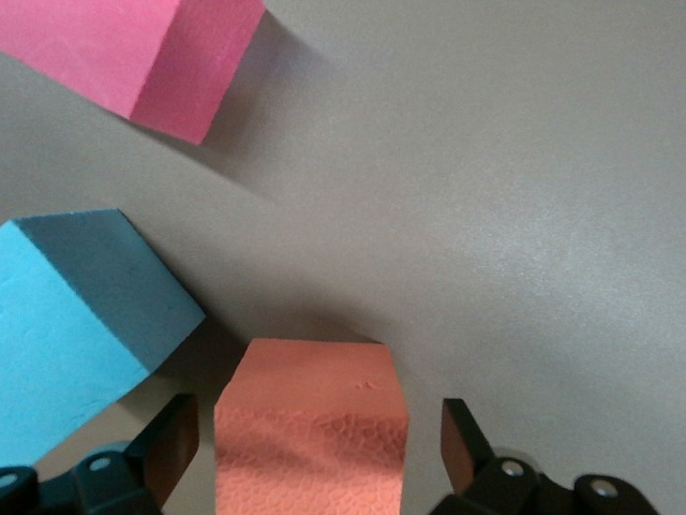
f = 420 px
### From the camera's view, can you rule out the orange block near x=312, y=430 being to the left of the light blue block near x=80, y=323?
Yes.

### A cursor meant for the orange block near x=312, y=430 was placed on the light blue block near x=80, y=323 by mistake. Which direction, as seen in this photo, corrects it: right or left?
Right.

